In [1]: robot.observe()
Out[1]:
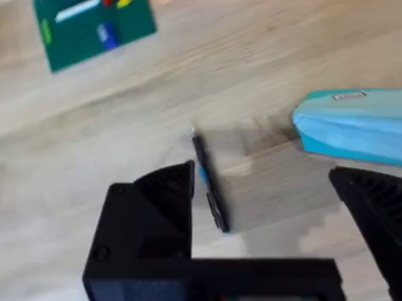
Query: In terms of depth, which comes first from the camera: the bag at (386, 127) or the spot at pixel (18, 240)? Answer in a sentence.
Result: Comparing the bag at (386, 127) and the spot at pixel (18, 240), the smaller distance from the camera belongs to the bag at (386, 127).
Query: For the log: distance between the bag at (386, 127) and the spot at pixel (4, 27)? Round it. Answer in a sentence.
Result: The direct distance between the bag at (386, 127) and the spot at pixel (4, 27) works out to 0.54 m.
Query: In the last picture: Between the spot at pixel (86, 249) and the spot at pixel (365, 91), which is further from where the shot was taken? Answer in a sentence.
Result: Of the spot at pixel (365, 91) and the spot at pixel (86, 249), the one farther from the camera is the spot at pixel (86, 249).
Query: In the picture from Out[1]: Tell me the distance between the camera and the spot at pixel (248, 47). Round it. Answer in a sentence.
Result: In camera coordinates, the spot at pixel (248, 47) has a depth of 0.41 m.
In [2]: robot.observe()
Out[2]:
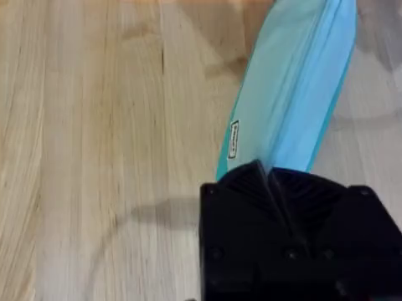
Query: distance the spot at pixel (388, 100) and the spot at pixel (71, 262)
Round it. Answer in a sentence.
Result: distance from the spot at pixel (388, 100) to the spot at pixel (71, 262) is roughly 0.34 m
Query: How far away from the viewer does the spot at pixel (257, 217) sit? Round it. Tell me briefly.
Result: The spot at pixel (257, 217) sits 0.12 m from the camera.
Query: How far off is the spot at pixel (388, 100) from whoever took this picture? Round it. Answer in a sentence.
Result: Looking through the camera, the spot at pixel (388, 100) is about 0.30 m away.
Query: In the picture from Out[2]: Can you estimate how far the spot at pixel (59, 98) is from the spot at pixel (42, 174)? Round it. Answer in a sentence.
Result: Going straight from the spot at pixel (42, 174) to the spot at pixel (59, 98) covers 0.09 m.
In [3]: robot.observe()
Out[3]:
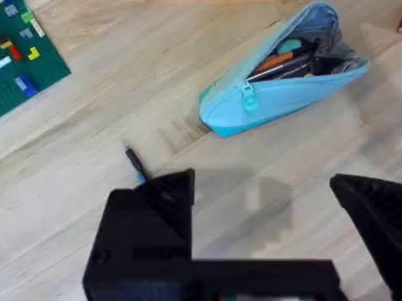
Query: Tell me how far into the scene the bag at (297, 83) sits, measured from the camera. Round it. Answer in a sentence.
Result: In this image, the depth of the bag at (297, 83) is roughly 0.38 m.
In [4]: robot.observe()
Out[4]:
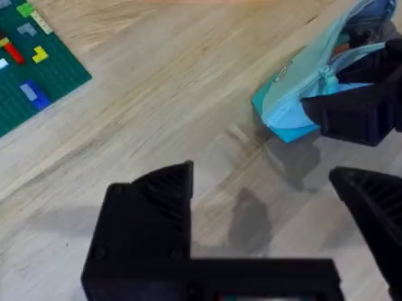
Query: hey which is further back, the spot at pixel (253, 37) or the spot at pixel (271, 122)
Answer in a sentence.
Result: Between the spot at pixel (253, 37) and the spot at pixel (271, 122), the object deeper in the scene is the spot at pixel (253, 37).
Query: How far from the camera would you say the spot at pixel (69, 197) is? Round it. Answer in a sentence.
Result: Relative to the camera, the spot at pixel (69, 197) sits at a depth of 0.33 m.
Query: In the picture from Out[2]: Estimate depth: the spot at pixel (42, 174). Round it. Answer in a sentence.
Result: Along the camera's viewing axis, the spot at pixel (42, 174) is 0.32 m out.
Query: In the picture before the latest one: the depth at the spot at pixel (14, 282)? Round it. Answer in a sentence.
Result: Along the camera's viewing axis, the spot at pixel (14, 282) is 0.43 m out.
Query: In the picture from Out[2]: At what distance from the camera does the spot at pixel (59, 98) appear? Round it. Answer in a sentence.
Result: In camera coordinates, the spot at pixel (59, 98) has a depth of 0.34 m.
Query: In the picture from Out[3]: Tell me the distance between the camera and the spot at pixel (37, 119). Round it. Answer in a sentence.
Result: The camera sees the spot at pixel (37, 119) at a depth of 0.46 m.
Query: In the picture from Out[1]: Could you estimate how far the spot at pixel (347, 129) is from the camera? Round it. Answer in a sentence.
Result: Along the camera's viewing axis, the spot at pixel (347, 129) is 0.31 m out.
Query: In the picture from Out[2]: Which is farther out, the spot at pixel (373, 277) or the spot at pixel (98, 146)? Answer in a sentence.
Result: Comparing the spot at pixel (373, 277) with the spot at pixel (98, 146), the object at greater depth is the spot at pixel (98, 146).
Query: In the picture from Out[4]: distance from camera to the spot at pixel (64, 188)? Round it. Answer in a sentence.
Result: The spot at pixel (64, 188) is at a depth of 0.33 m.
